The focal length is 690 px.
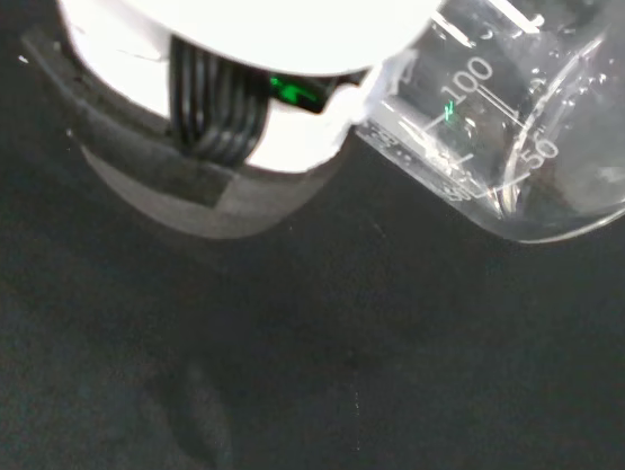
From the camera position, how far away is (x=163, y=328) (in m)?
0.247

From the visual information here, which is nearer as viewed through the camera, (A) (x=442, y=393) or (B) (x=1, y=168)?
(B) (x=1, y=168)

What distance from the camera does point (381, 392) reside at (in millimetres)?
267

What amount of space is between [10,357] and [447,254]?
0.164m

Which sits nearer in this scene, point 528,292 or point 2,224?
point 2,224

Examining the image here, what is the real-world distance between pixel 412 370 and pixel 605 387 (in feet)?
0.289

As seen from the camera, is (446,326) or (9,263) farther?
(446,326)

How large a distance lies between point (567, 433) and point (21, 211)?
0.749ft

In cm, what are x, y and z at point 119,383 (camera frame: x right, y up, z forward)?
(-6.7, -5.2, 24.2)

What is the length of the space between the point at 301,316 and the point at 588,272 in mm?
128

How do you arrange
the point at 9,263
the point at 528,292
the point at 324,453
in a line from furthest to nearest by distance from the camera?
the point at 528,292
the point at 324,453
the point at 9,263

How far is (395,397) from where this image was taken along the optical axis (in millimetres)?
268

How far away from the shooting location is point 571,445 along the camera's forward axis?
28.7cm

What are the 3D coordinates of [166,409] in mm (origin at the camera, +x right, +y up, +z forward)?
(-51, -62, 246)

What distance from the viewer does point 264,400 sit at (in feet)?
0.837

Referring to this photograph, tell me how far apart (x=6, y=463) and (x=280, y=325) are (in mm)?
101

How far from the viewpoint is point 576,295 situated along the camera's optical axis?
29.2cm

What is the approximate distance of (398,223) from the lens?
0.273 metres

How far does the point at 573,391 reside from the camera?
0.948 feet

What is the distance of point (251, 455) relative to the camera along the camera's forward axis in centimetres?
25.3

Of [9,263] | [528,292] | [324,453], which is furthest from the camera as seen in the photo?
[528,292]

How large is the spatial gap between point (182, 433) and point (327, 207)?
0.097 metres

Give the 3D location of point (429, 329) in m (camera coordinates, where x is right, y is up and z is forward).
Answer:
(0.047, -0.038, 0.274)
